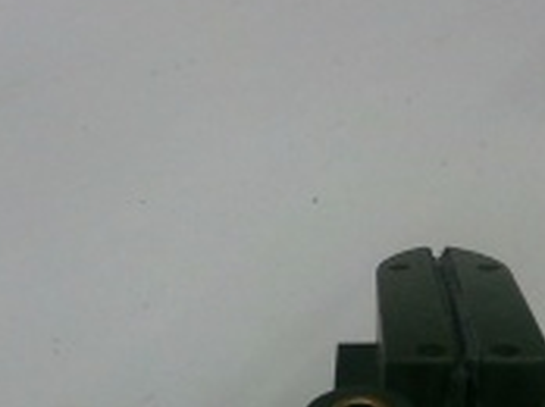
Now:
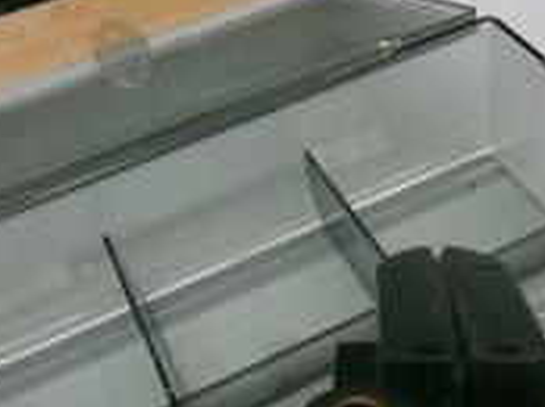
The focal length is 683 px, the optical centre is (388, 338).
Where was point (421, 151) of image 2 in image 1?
out of view
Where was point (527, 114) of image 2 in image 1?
out of view
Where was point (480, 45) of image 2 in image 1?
out of view
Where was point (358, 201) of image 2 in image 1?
out of view
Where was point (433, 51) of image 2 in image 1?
out of view
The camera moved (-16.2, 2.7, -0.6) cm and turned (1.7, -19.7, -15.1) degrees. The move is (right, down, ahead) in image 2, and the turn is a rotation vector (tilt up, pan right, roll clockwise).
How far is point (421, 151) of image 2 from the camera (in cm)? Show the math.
In image 1: out of view, so can't triangulate
Estimated depth: about 21.5 cm
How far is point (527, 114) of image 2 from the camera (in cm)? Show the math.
In image 1: out of view, so can't triangulate
Estimated depth: about 19.3 cm
